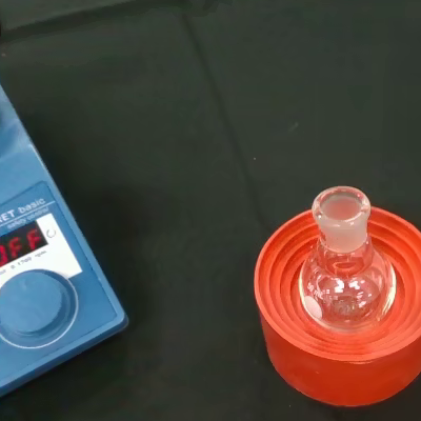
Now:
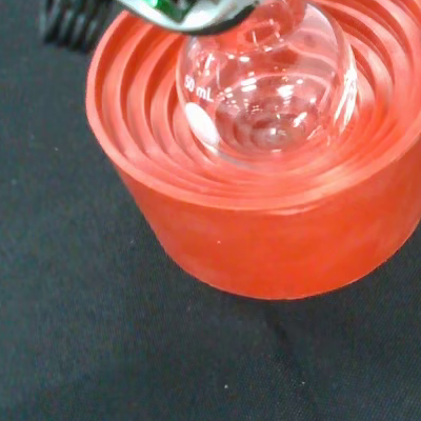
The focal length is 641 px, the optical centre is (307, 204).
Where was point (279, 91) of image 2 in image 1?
[353, 293]
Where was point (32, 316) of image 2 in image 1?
[199, 401]
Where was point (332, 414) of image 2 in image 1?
out of view
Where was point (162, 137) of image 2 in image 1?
[287, 305]
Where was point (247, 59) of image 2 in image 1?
[340, 277]
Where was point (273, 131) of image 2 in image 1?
[347, 310]
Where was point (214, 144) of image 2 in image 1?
[317, 317]
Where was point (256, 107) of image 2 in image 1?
[341, 300]
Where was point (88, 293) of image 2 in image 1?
[232, 390]
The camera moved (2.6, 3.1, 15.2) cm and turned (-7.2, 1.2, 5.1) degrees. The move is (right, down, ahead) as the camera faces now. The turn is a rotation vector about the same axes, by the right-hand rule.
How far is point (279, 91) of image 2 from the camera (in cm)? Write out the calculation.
Match in image 1: (353, 293)
Lens distortion: small
Corrected for the turn = (353, 293) rotated by (7.2, -1.2, -5.1) degrees = (343, 208)
Parallax in y = 208 - 91 = 117 px
Pixels from centre = 208 - 204 = 4 px
Depth = (focal length × move down - pixels from centre × move ahead) / parallax = (641 × 3.1 - 4 × 15.2) / 117 = (1987.1 - 60.8) / 117 = 1926.3 / 117 = 16.5 cm
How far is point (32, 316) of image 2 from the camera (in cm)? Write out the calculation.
Match in image 1: (199, 401)
Lens distortion: small
Corrected for the turn = (199, 401) rotated by (7.2, -1.2, -5.1) degrees = (203, 325)
Parallax in x = 203 - 32 = 171 px
Pixels from centre = 203 - 307 = -104 px
Depth = (focal length × move right - pixels from centre × move ahead) / parallax = (641 × 2.6 - (-104) × 15.2) / 171 = (1666.6 - (-1580.8)) / 171 = 3247.4 / 171 = 19.0 cm
